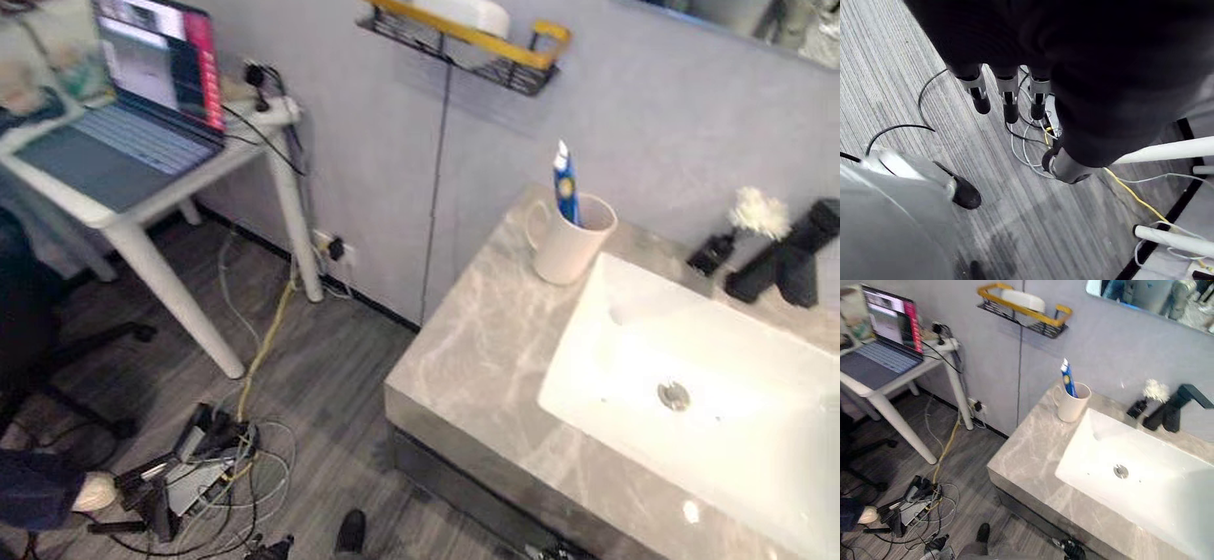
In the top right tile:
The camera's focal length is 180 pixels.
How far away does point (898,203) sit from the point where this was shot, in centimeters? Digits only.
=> 17.2
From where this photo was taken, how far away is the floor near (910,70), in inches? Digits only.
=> 22.8
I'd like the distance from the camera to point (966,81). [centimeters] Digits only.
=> 12.4
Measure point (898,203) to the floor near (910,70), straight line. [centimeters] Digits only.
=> 57.8
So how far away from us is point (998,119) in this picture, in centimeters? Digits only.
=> 66.8
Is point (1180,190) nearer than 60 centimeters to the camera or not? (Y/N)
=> N
